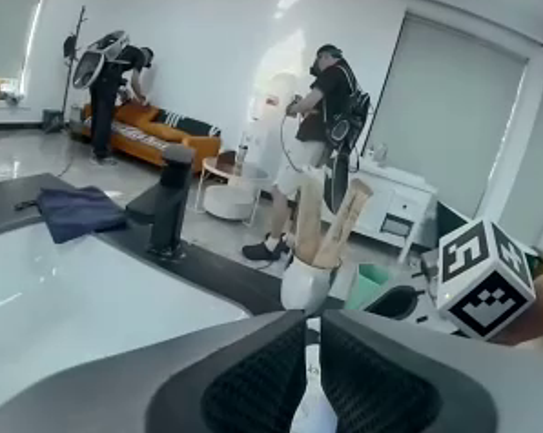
Prompt: What is the range offset of point x=57, y=166 behind point x=374, y=366, in feet?
Response: 7.6 ft.

Prompt: Between point x=215, y=90 and point x=429, y=275, which is nearer the lens?
Response: Point x=429, y=275.

Prompt: point x=197, y=55 or point x=449, y=133 nearer to camera
Response: Point x=449, y=133.

Prompt: At what distance from the camera does point x=122, y=84 appear, in feet?
Response: 8.9 ft.

Prompt: How far do you reckon point x=215, y=90 is from point x=374, y=366, in feet?
Response: 11.3 ft.

